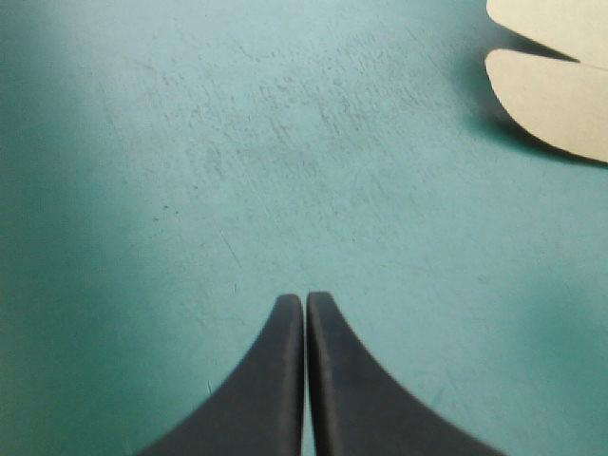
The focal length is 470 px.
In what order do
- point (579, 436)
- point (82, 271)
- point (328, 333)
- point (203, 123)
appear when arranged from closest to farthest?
1. point (328, 333)
2. point (579, 436)
3. point (82, 271)
4. point (203, 123)

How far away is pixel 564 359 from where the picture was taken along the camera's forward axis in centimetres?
32.3

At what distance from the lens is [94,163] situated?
1.350 ft

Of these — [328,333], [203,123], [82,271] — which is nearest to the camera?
[328,333]

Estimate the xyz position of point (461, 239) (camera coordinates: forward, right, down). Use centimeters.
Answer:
(38.1, 13.0, 2.8)

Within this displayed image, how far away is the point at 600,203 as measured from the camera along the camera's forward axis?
16.19 inches

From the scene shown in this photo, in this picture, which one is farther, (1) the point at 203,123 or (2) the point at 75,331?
(1) the point at 203,123

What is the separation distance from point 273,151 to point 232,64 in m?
0.137

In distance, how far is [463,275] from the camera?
0.361 meters

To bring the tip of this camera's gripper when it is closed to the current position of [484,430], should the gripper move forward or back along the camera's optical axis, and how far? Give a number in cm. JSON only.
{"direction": "forward", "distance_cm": 17.2}

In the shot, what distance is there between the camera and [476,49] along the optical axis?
547mm

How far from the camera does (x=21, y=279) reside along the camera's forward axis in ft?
1.116

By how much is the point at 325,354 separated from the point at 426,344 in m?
0.261

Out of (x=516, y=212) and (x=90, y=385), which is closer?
(x=90, y=385)

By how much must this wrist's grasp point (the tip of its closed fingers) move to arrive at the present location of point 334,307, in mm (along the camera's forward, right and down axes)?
(-15, 6, -9)

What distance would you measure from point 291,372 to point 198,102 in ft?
1.381

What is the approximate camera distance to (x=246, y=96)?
47.7 centimetres

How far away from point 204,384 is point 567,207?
1.078ft

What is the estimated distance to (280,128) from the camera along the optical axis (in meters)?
0.452

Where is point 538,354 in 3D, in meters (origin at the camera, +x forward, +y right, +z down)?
(0.324, 0.162, 0.103)

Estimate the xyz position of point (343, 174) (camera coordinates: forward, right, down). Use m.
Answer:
(0.419, 0.039, -0.027)

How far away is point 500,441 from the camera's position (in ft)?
0.949

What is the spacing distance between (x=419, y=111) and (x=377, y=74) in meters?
0.069

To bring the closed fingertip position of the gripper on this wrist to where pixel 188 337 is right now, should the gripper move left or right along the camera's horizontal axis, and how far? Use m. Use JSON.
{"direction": "left", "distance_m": 0.077}

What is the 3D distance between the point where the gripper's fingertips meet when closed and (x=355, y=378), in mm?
43

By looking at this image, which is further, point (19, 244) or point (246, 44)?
point (246, 44)

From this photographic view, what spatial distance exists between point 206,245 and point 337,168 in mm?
137
